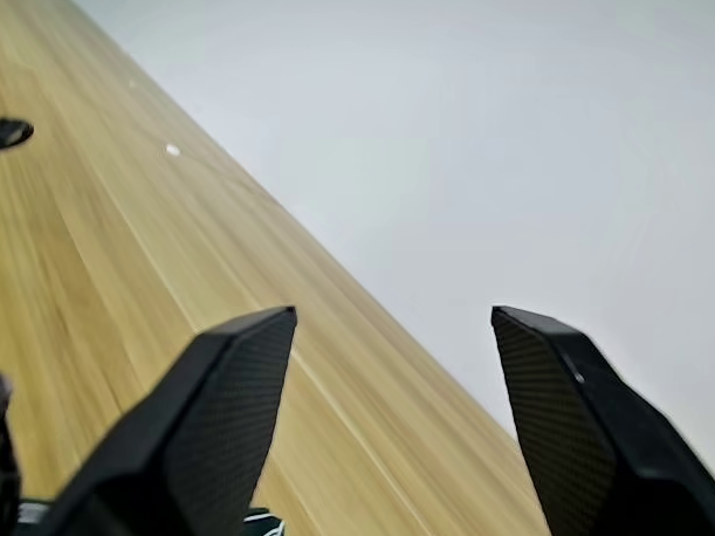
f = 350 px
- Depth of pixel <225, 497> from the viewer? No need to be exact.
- That's 6 cm.
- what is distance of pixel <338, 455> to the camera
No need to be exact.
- That's 34 cm.
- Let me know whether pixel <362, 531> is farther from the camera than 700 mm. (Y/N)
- N.
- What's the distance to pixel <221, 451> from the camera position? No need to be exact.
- Estimated at 6 cm.
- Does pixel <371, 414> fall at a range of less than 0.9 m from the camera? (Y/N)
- Y.
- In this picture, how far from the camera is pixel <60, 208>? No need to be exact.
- 38 cm from the camera.
